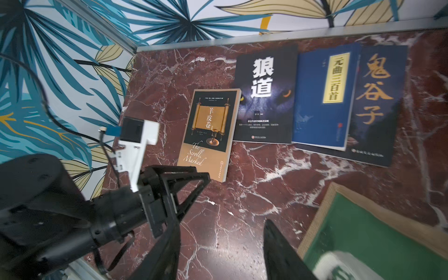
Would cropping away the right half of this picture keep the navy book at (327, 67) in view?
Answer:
no
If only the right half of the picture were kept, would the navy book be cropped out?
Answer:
no
